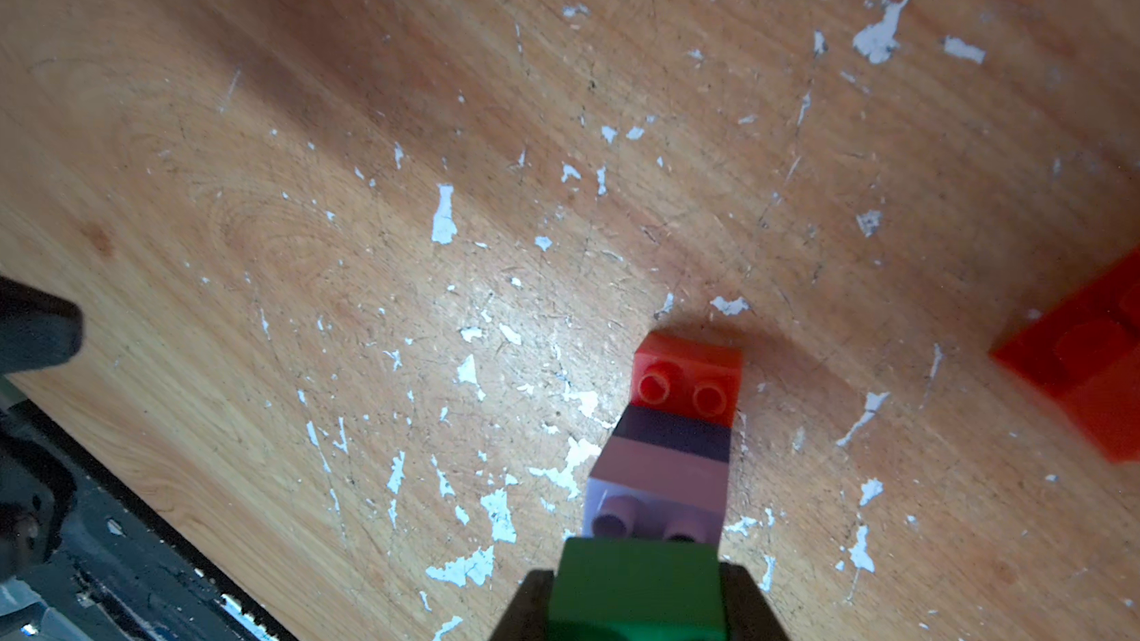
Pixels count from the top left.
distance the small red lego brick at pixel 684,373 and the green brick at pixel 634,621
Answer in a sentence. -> From the small red lego brick at pixel 684,373 to the green brick at pixel 634,621 it is 72 mm.
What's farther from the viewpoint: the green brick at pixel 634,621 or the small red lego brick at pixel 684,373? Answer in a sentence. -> Of the green brick at pixel 634,621 and the small red lego brick at pixel 684,373, the more distant from the viewpoint is the small red lego brick.
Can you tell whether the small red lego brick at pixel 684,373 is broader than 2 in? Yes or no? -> no
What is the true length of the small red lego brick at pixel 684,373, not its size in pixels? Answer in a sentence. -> The object referred to as the small red lego brick at pixel 684,373 is roughly 31 mm long.
